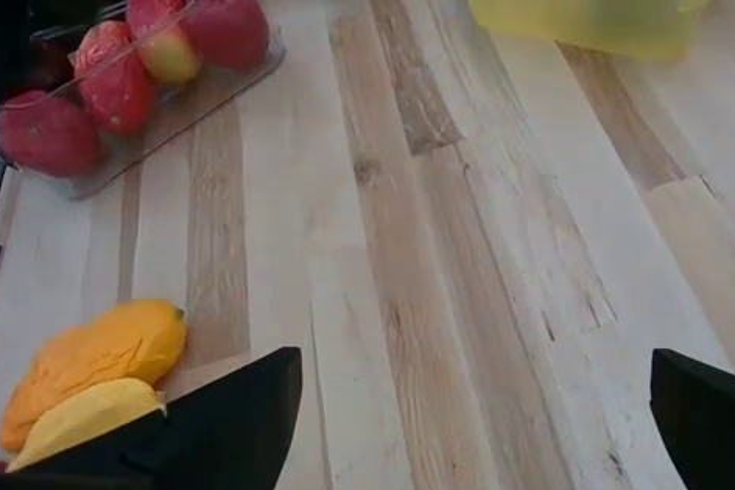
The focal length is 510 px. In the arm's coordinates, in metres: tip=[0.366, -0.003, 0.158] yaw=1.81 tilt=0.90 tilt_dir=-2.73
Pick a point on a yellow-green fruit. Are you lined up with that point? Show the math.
Yellow-green fruit: pixel (114, 402)
Going straight down, the gripper lands at: (521, 483)
Error right in the image ≈ -0.213 m
Error up in the image ≈ 0.040 m
Image right, in the arm's axes = (cos(yaw), sin(yaw)) = (cos(1.81), sin(1.81)) = (-0.237, 0.972)
Image up, in the arm's axes = (-sin(yaw), cos(yaw)) = (-0.972, -0.237)
Move = error right × image right + error up × image up = -0.213 × (-0.237, 0.972) + 0.040 × (-0.972, -0.237) = (0.012, -0.217) m
New position = tip + move = (0.366, -0.003) + (0.012, -0.217) = (0.378, -0.220) m
Distance to move = √(0.012² + (-0.217)²) = 0.217 m
Lined up (within 0.02 m)? 0.217 ≥ 0.02, so no
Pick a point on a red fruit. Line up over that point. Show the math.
Red fruit: pixel (49, 137)
Going straight down, the gripper lands at: (521, 483)
Error right in the image ≈ -0.331 m
Error up in the image ≈ 0.244 m
Image right, in the arm's axes = (cos(yaw), sin(yaw)) = (cos(1.81), sin(1.81)) = (-0.237, 0.972)
Image up, in the arm's axes = (-sin(yaw), cos(yaw)) = (-0.972, -0.237)
Move = error right × image right + error up × image up = -0.331 × (-0.237, 0.972) + 0.244 × (-0.972, -0.237) = (-0.159, -0.380) m
New position = tip + move = (0.366, -0.003) + (-0.159, -0.380) = (0.207, -0.383) m
Distance to move = √((-0.159)² + (-0.380)²) = 0.412 m
Already lined up (within 0.02 m)? 0.412 ≥ 0.02, so no
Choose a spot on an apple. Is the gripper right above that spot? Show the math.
Apple: pixel (170, 59)
Going straight down, the gripper lands at: (521, 483)
Error right in the image ≈ -0.252 m
Error up in the image ≈ 0.321 m
Image right, in the arm's axes = (cos(yaw), sin(yaw)) = (cos(1.81), sin(1.81)) = (-0.237, 0.972)
Image up, in the arm's axes = (-sin(yaw), cos(yaw)) = (-0.972, -0.237)
Move = error right × image right + error up × image up = -0.252 × (-0.237, 0.972) + 0.321 × (-0.972, -0.237) = (-0.252, -0.321) m
New position = tip + move = (0.366, -0.003) + (-0.252, -0.321) = (0.114, -0.324) m
Distance to move = √((-0.252)² + (-0.321)²) = 0.408 m
Lined up (within 0.02 m)? 0.408 ≥ 0.02, so no
